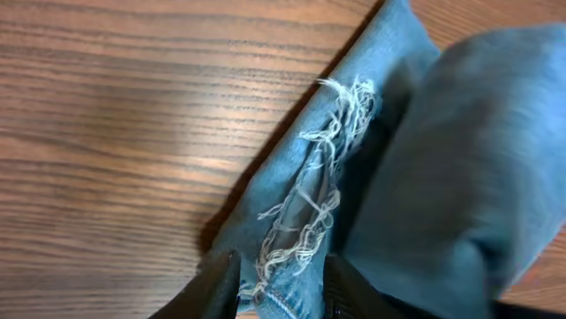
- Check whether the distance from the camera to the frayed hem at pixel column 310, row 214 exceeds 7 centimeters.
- yep
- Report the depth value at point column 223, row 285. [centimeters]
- 7.4 centimeters
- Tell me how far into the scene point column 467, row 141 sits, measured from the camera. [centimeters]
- 13.8 centimeters
